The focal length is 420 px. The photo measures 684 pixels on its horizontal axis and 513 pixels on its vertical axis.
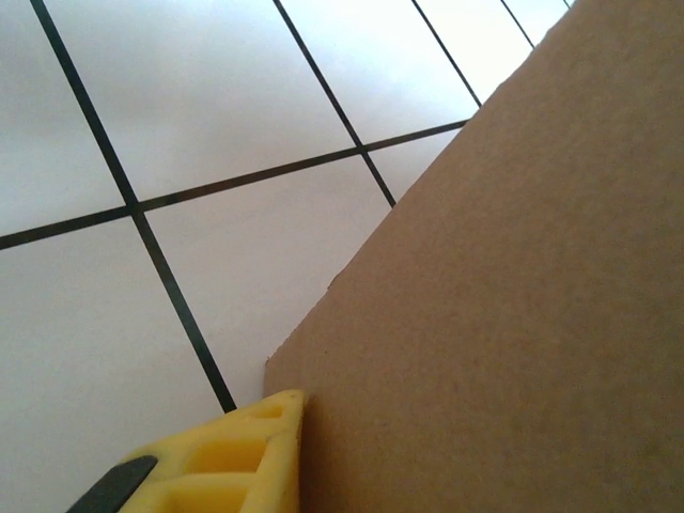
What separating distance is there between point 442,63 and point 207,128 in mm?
154

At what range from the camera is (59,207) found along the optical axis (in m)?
0.126

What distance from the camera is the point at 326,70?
200 mm

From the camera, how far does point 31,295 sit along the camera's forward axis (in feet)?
0.378

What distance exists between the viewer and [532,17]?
325mm

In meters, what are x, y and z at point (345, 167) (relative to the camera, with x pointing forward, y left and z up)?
(0.183, -0.002, 0.040)

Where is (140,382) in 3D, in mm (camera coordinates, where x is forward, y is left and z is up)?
(119, 57, -35)

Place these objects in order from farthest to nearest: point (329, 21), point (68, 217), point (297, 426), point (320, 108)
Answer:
point (329, 21), point (320, 108), point (68, 217), point (297, 426)

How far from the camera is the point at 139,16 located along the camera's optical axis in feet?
0.540

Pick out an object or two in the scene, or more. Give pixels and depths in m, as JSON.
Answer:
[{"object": "cardboard", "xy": [513, 299], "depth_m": 0.050}]

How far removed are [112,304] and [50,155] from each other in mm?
52

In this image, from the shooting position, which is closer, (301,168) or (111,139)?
(111,139)

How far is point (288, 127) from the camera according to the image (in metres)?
0.177

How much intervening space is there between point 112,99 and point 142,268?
64mm

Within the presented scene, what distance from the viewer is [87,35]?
15.1 centimetres

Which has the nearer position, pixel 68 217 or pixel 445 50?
pixel 68 217

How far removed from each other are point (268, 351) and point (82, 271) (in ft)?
0.198

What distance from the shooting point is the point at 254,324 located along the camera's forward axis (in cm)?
14.0
